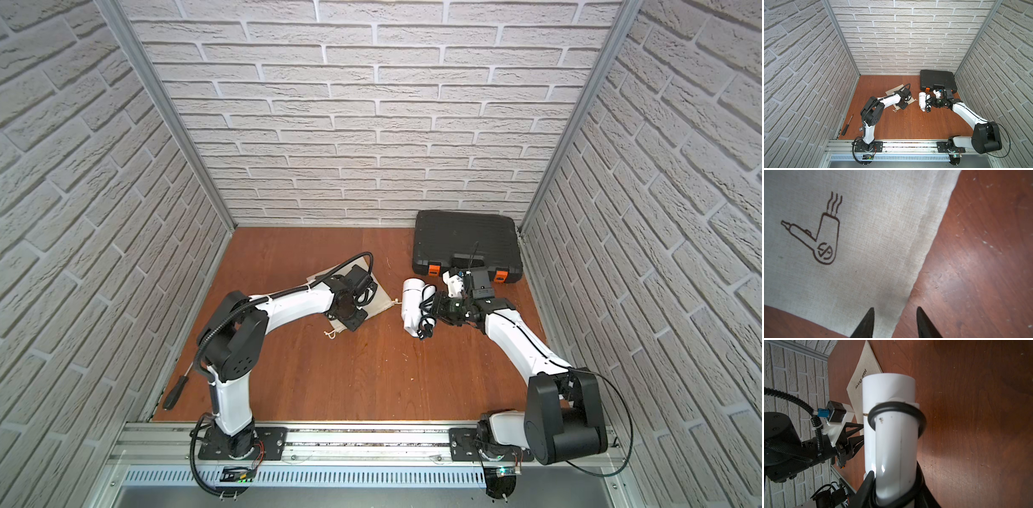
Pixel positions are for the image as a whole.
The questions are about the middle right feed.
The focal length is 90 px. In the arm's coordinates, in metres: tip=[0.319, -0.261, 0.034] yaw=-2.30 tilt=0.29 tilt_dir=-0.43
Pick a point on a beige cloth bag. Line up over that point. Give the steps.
Beige cloth bag: at (866, 242)
Where the gripper would land: (897, 297)
Error right in the picture ≈ -0.035 m
Error up in the picture ≈ 0.061 m
Picture right, in the arm's axes = (cos(yaw), sin(yaw)) = (cos(-2.30), sin(-2.30)) = (-0.666, -0.746)
Picture up, in the arm's axes = (-sin(yaw), cos(yaw)) = (0.746, -0.666)
Move = error right * picture right + error up * picture up = -0.035 * (-0.666, -0.746) + 0.061 * (0.746, -0.666) = (0.069, -0.015) m
Goal = tip + move = (0.319, -0.261) + (0.069, -0.015) = (0.388, -0.276) m
Length of the move = sqrt(0.069^2 + (-0.015)^2) = 0.071 m
Already lined up (within 0.02 m)? 0.071 >= 0.02, so no
